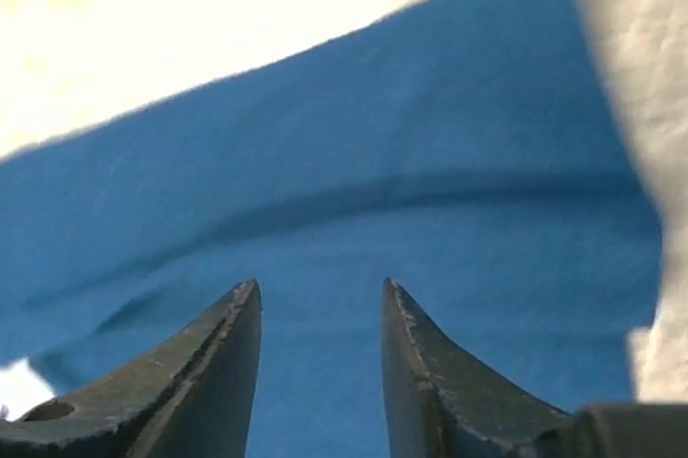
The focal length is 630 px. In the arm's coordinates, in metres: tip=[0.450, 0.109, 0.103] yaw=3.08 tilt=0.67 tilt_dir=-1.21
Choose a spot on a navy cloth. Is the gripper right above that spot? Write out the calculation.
Navy cloth: pixel (436, 151)
Going straight down, the gripper lands at: (405, 207)
Gap right in the picture ≈ 0.011 m
Gap up in the picture ≈ 0.021 m
Picture right, in the arm's axes = (cos(yaw), sin(yaw)) = (cos(3.08), sin(3.08)) = (-0.998, 0.062)
Picture up, in the arm's axes = (-sin(yaw), cos(yaw)) = (-0.062, -0.998)
Move = gap right × picture right + gap up × picture up = 0.011 × (-0.998, 0.062) + 0.021 × (-0.062, -0.998) = (-0.012, -0.020) m
Goal = tip + move = (0.450, 0.109) + (-0.012, -0.020) = (0.438, 0.089) m
Length of the move = √((-0.012)² + (-0.020)²) = 0.023 m
Lined up (within 0.02 m)? 0.023 ≥ 0.02, so no
